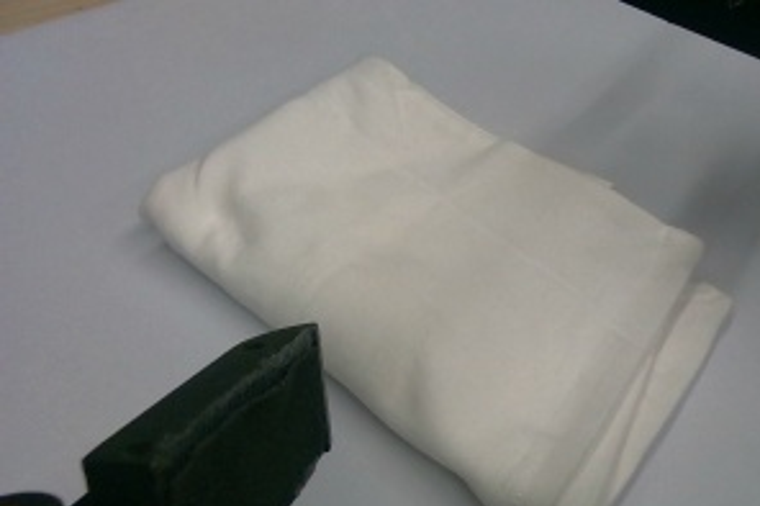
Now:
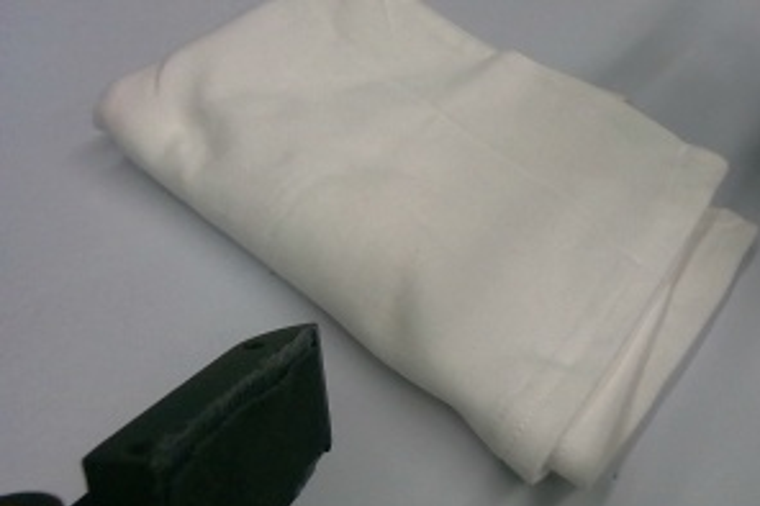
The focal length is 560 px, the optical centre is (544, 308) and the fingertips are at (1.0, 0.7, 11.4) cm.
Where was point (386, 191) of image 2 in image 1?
[399, 276]
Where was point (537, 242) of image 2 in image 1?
[533, 322]
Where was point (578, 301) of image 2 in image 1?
[570, 376]
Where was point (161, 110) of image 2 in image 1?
[200, 203]
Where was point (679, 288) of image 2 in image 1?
[660, 360]
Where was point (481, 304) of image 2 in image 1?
[483, 381]
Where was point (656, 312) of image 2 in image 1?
[639, 382]
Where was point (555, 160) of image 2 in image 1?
[549, 243]
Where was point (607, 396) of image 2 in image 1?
[595, 463]
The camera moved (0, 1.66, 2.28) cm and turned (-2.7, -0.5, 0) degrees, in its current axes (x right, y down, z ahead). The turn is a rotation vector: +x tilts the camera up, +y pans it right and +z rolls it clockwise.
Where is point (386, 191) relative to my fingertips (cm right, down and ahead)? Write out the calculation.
Match in image 1: (399, 276)
Lens distortion: small
With the camera's turn undone = (399, 276) rotated by (2.7, 0.5, 0) degrees = (404, 250)
Parallax in y = 250 - 191 = 59 px
Pixels from centre = 250 - 308 = -58 px
Depth = (focal length · move down - pixels from centre · move ahead) / parallax = (560 · 1.66 - (-58) · 2.28) / 59 = (929.6 - (-132.24)) / 59 = 1061.84 / 59 = 18.0 cm
Right of the camera = (x - centre x) · depth / focal length = (386 - 544) · 18.0 / 560 = -5.1 cm
Down from the camera = (y - centre y) · depth / focal length = (191 - 308) · 18.0 / 560 = -3.8 cm
From the fingertips = (right, down, depth) - fingertips = (-5.1, -3.8, 18.0) - (1.0, 0.7, 11.4) = (-6.1, -4.5, 6.6) cm
Would closing now pinch that exact spot? no
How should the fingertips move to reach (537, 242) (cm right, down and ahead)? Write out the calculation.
Match in image 1: (533, 322)
Lens distortion: small
With the camera's turn undone = (533, 322) rotated by (2.7, 0.5, 0) degrees = (538, 296)
Parallax in y = 296 - 242 = 54 px
Pixels from centre = 296 - 308 = -12 px
Depth = (focal length · move down - pixels from centre · move ahead) / parallax = (560 · 1.66 - (-12) · 2.28) / 54 = (929.6 - (-27.36)) / 54 = 956.96 / 54 = 17.7 cm
Right of the camera = (x - centre x) · depth / focal length = (537 - 544) · 17.7 / 560 = -0.2 cm
Down from the camera = (y - centre y) · depth / focal length = (242 - 308) · 17.7 / 560 = -2.1 cm
From the fingertips = (right, down, depth) - fingertips = (-0.2, -2.1, 17.7) - (1.0, 0.7, 11.4) = (-1.2, -2.8, 6.3) cm
Would closing now pinch that exact spot? no
